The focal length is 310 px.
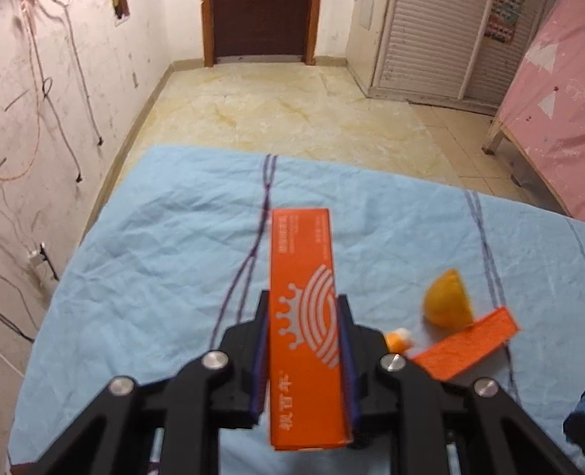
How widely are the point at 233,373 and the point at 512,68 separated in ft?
9.186

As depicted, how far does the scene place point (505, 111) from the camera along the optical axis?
141.7 centimetres

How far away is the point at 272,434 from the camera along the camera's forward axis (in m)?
0.083

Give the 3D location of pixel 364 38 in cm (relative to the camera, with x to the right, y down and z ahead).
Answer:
(49.7, -139.6, 180.6)

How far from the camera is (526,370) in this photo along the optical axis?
0.172 metres

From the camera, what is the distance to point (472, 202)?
0.277m

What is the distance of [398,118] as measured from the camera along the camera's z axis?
1.821 m

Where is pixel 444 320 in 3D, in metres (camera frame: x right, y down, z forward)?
(0.100, 0.056, 0.182)

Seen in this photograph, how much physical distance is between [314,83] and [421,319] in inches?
86.38

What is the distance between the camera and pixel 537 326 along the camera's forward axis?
195mm

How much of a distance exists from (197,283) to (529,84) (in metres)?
1.904

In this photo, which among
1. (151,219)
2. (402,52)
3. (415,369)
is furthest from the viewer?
(402,52)

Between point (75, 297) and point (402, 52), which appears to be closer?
point (75, 297)

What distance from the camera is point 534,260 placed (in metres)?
0.237

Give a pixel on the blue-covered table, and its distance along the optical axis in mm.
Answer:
(158, 236), 230 mm

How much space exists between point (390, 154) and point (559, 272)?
144.4cm

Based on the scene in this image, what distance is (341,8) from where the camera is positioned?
1.900 meters

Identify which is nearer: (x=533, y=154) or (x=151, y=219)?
(x=151, y=219)

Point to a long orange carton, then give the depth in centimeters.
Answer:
(304, 276), 11.0 centimeters
